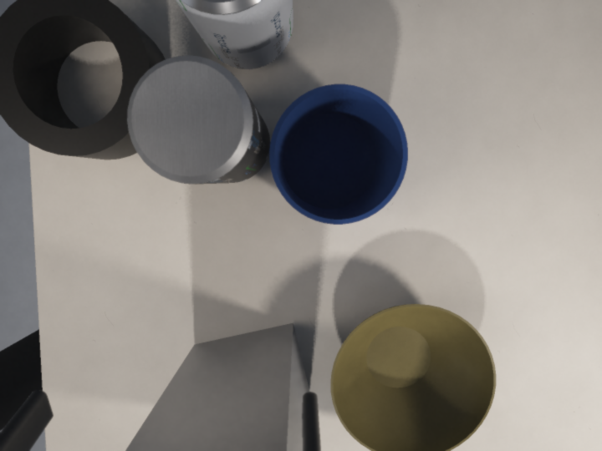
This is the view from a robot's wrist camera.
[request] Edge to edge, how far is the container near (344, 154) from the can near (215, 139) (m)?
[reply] 0.007
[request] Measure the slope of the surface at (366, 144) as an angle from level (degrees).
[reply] 0
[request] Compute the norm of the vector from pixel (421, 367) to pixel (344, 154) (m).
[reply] 0.200
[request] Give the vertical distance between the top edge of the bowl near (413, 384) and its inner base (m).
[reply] 0.044
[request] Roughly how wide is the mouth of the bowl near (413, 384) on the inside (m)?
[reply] 0.124
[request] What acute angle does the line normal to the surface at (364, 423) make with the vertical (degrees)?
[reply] 56
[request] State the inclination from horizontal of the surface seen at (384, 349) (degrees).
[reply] 0
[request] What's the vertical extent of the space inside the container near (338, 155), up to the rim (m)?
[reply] 0.076
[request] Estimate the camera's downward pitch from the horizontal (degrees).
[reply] 83
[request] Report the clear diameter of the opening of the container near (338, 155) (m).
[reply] 0.081
